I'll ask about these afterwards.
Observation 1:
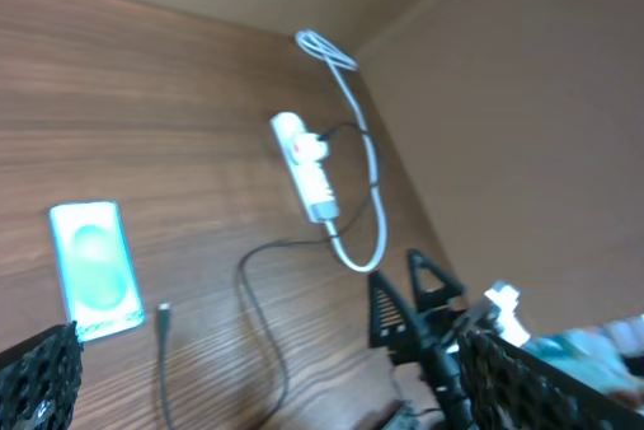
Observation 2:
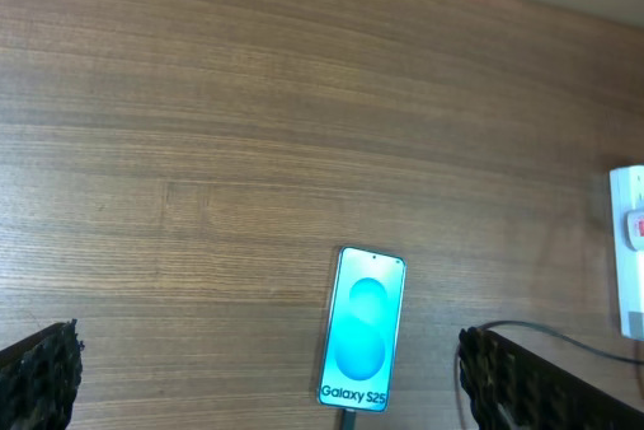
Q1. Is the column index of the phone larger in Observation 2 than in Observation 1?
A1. yes

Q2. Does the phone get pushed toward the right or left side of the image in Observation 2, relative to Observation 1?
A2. right

